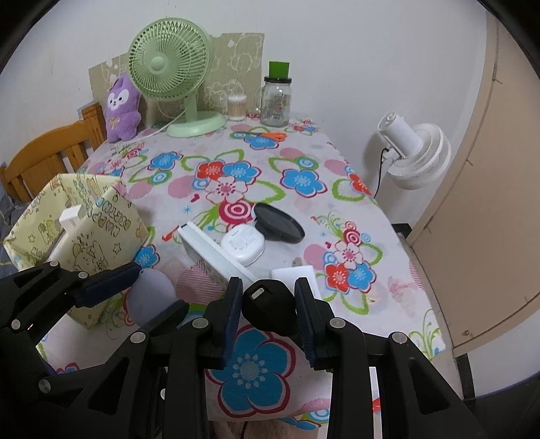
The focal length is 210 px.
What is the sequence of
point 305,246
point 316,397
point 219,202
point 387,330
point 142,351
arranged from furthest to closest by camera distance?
point 219,202 > point 305,246 > point 387,330 > point 316,397 > point 142,351

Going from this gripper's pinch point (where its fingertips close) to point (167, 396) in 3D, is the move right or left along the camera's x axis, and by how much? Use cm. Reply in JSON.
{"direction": "left", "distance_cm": 3.1}

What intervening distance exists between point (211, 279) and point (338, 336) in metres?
0.173

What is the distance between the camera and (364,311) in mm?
204

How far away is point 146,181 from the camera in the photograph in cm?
33.9

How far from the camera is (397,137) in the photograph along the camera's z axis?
0.543 m

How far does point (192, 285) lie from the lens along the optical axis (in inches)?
8.53

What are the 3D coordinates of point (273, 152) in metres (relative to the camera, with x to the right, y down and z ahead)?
(0.012, -0.169, 0.422)

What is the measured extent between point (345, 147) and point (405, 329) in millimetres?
740

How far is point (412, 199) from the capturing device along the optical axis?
101.0 centimetres

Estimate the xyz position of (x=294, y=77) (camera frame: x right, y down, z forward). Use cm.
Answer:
(8.5, -49.6, 53.4)

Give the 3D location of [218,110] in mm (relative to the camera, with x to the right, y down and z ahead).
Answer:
(-164, -398, 592)

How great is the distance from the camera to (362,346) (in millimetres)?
62

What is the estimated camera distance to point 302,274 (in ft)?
0.673

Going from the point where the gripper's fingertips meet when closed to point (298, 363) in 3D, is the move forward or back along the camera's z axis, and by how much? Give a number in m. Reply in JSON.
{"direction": "forward", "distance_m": 0.039}

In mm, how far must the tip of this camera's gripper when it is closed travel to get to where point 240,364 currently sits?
99

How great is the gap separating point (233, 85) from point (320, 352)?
70.0cm

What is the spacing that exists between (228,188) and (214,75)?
1.499ft

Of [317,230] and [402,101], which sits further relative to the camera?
[402,101]

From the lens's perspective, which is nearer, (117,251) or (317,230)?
(117,251)

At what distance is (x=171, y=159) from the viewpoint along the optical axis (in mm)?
394

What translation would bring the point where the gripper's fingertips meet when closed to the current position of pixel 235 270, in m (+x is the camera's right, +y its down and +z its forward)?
(-0.031, -0.001, 0.056)

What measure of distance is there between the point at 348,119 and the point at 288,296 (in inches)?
30.06

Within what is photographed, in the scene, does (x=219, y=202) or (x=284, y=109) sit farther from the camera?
(x=284, y=109)

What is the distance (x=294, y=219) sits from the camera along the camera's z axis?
0.956ft

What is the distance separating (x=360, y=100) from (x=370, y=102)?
43 millimetres

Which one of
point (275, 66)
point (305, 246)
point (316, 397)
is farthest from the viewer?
point (275, 66)
